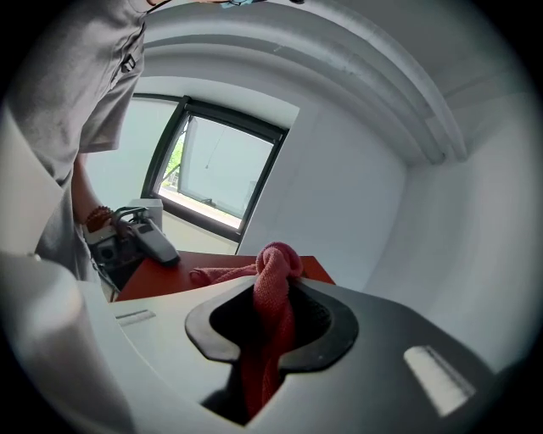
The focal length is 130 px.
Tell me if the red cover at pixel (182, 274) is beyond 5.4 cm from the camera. Yes.
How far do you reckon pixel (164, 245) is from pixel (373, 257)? About 120.7 cm.
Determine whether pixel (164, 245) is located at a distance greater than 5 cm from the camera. Yes.
